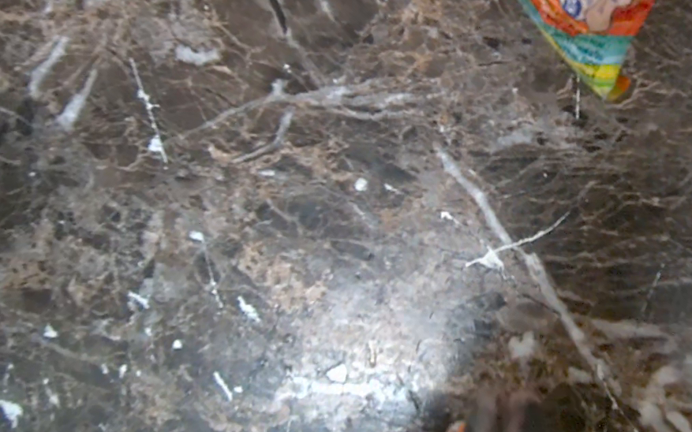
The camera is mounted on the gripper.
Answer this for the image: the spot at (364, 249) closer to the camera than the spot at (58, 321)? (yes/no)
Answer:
Yes
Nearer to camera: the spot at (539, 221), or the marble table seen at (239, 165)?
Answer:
spot at (539, 221)
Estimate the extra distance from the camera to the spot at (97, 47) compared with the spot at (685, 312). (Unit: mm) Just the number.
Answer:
70
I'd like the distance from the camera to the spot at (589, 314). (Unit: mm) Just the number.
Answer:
148
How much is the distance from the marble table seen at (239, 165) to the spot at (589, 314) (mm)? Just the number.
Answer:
120
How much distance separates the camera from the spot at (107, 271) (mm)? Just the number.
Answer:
220
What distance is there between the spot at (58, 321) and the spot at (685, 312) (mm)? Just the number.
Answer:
214
